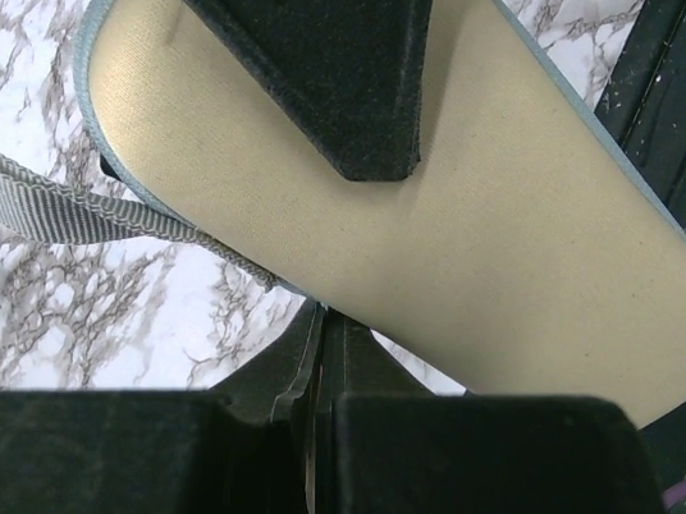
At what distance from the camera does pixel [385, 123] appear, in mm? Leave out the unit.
83

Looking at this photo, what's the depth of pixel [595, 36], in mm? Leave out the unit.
368

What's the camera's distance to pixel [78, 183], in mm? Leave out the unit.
470

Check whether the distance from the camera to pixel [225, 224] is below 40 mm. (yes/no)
No

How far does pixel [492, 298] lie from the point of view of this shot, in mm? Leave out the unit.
113

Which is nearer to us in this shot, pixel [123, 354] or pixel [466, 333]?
pixel [466, 333]

